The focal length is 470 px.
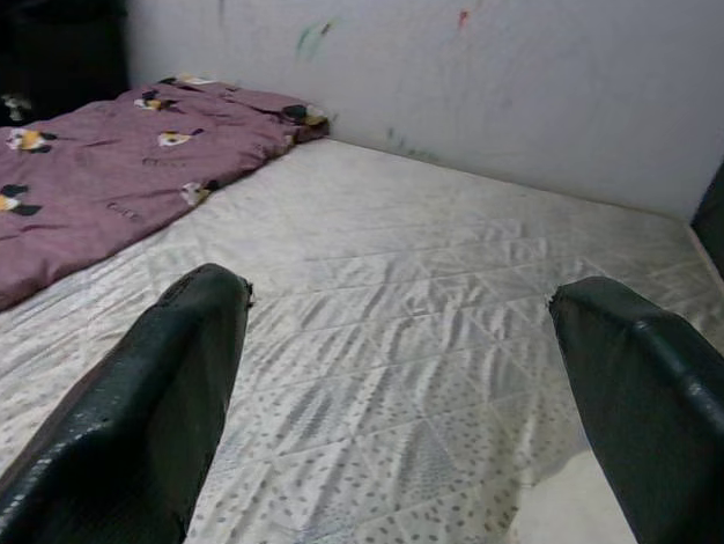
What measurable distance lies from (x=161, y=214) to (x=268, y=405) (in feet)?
1.754

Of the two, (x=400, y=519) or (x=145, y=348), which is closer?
(x=145, y=348)

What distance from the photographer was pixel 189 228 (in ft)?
3.071

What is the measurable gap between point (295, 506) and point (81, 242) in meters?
0.614

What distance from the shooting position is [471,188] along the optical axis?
1.265 m

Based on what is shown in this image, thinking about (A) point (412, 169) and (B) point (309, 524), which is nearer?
(B) point (309, 524)

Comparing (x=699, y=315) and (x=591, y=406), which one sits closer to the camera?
(x=591, y=406)

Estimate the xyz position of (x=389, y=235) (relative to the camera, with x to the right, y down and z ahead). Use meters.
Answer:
(0.058, -0.077, 0.999)

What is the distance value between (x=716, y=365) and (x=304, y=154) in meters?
1.340

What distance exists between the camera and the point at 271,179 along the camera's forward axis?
117.3 centimetres

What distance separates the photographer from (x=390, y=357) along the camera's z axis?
27.34 inches

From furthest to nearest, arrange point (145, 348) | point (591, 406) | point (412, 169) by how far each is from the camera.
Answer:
point (412, 169) → point (591, 406) → point (145, 348)

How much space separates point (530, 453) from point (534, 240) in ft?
1.920

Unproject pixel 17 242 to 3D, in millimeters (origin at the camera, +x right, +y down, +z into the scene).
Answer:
(-585, -50, 802)

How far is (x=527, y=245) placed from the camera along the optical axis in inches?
40.34

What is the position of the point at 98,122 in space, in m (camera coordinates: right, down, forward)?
(-0.730, -0.416, 1.304)

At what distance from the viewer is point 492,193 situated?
1241 millimetres

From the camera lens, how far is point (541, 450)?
58.7cm

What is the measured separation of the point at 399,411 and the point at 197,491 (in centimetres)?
55.9

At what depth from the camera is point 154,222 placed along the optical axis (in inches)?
36.40

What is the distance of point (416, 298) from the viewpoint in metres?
0.823

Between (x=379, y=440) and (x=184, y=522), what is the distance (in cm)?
52.7

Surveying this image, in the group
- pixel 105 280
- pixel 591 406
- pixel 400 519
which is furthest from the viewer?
pixel 105 280
